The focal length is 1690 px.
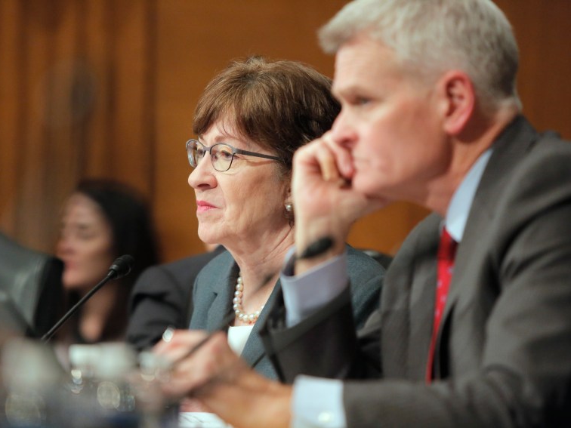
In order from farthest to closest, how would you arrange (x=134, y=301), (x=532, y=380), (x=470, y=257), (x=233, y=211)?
1. (x=134, y=301)
2. (x=233, y=211)
3. (x=470, y=257)
4. (x=532, y=380)

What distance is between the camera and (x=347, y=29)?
3225mm

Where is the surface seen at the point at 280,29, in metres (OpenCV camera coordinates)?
(-0.03, -1.04, 9.48)

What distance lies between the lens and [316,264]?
3.27 metres

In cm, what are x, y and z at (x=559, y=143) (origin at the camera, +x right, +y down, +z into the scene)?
(48, -12, 293)

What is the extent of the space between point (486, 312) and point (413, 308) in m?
0.52

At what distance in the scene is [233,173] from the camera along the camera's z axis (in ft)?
15.6

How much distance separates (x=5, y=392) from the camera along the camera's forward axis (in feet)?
8.25

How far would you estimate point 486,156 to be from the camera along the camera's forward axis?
3094mm

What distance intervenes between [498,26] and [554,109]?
6.52 m

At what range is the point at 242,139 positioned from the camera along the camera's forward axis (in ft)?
15.8

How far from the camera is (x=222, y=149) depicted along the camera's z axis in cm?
481

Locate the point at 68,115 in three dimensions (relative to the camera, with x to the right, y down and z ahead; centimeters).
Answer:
(-120, -55, 933)

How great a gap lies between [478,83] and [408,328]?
55cm

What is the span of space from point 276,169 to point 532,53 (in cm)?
482

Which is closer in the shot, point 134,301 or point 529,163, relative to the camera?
point 529,163

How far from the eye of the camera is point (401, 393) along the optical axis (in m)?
2.54

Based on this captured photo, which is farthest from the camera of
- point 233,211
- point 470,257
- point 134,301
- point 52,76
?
point 52,76

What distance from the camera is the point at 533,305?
8.36 ft

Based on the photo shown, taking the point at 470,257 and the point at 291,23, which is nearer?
the point at 470,257

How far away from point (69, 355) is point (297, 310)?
1.71 m

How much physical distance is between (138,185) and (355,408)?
276 inches
